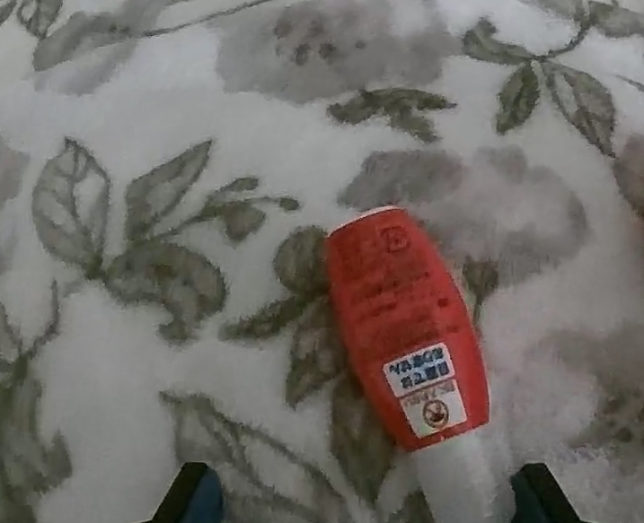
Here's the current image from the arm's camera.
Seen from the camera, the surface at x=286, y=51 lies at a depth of 16.4 centimetres.
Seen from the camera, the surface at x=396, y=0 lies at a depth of 16.8 centimetres.
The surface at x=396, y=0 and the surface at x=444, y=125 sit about 4.9 centimetres from each other.
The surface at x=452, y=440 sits 10.8 centimetres from the camera.
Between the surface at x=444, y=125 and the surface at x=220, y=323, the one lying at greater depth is the surface at x=444, y=125.
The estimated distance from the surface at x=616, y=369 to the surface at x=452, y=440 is 5.4 centimetres.
